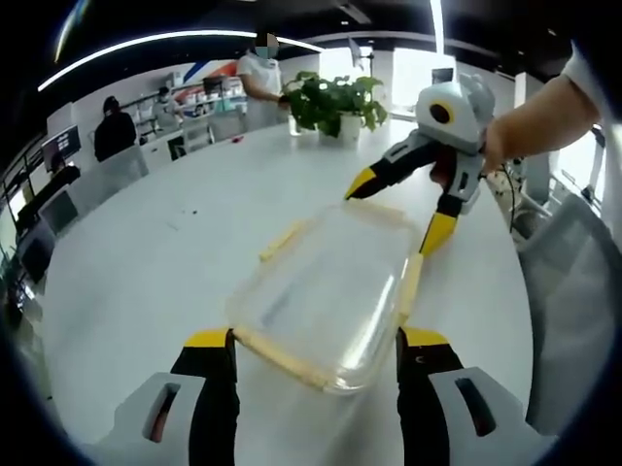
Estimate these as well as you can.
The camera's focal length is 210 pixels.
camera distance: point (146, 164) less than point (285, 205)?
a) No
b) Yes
a
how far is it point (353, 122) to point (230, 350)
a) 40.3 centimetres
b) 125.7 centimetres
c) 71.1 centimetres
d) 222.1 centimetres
c
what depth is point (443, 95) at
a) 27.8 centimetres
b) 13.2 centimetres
b
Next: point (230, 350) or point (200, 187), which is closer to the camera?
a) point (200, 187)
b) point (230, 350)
b
